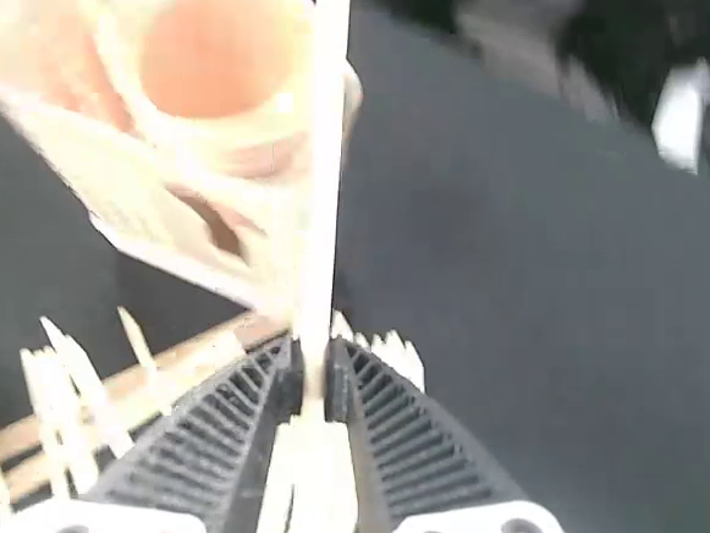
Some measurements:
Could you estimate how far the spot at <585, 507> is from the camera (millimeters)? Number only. 334
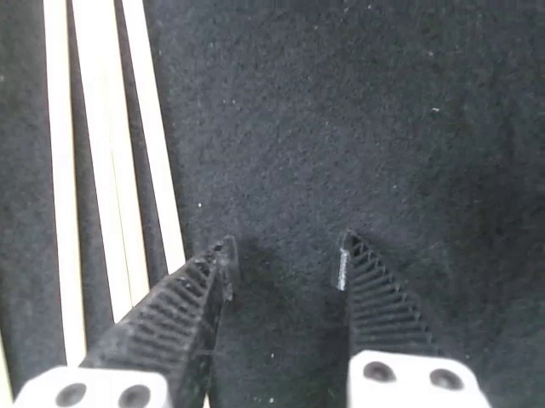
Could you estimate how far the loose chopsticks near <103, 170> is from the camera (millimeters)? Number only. 130
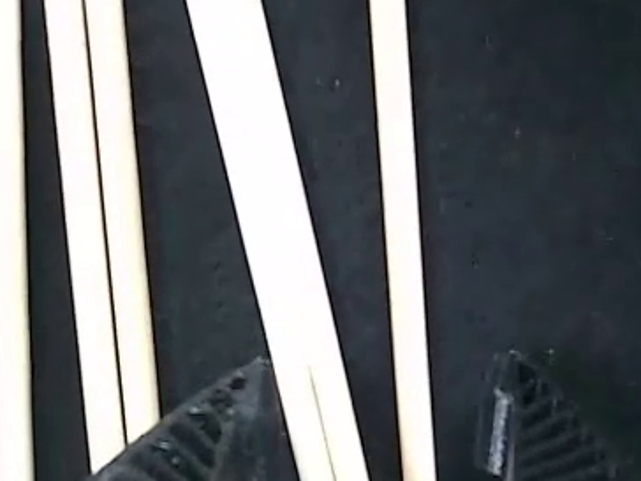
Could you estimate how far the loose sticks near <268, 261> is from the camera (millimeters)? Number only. 142
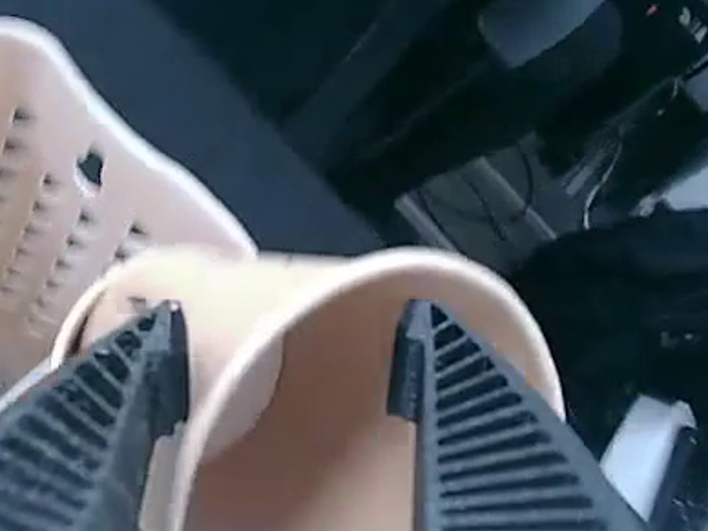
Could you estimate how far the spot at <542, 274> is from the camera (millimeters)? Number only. 1335
